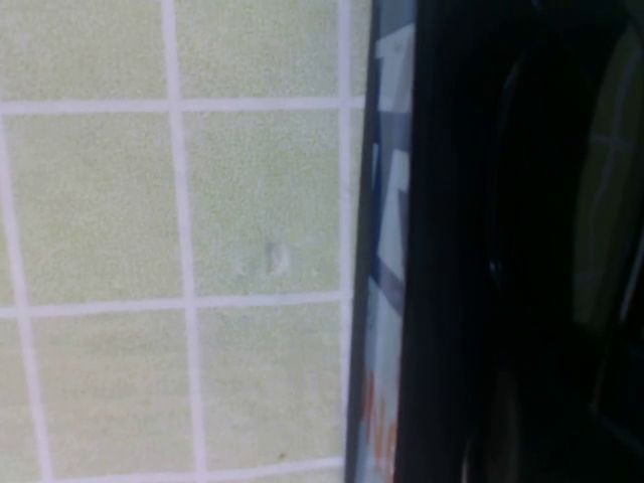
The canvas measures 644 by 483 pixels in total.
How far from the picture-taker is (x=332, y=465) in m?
0.161

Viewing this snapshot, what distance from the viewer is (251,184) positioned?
140 mm

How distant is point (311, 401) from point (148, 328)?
1.75 inches

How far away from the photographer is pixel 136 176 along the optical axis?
0.137 metres

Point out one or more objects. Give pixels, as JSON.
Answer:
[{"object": "glasses", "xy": [611, 200]}]

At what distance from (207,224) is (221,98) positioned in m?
0.029

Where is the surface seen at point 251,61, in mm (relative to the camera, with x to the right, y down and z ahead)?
(-15, -42, 133)

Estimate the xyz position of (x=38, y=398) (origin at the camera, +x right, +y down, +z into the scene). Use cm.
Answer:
(-6.8, 3.5, 14.8)

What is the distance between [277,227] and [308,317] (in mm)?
24

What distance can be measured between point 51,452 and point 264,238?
0.247 feet

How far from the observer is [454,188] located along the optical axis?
113 millimetres

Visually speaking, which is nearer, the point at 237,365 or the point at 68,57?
the point at 68,57

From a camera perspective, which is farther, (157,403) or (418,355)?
(157,403)

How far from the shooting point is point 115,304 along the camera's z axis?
0.144 metres

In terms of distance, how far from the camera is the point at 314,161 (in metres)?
0.139

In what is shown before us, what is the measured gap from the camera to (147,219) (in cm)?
14.0

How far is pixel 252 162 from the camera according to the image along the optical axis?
0.454 ft
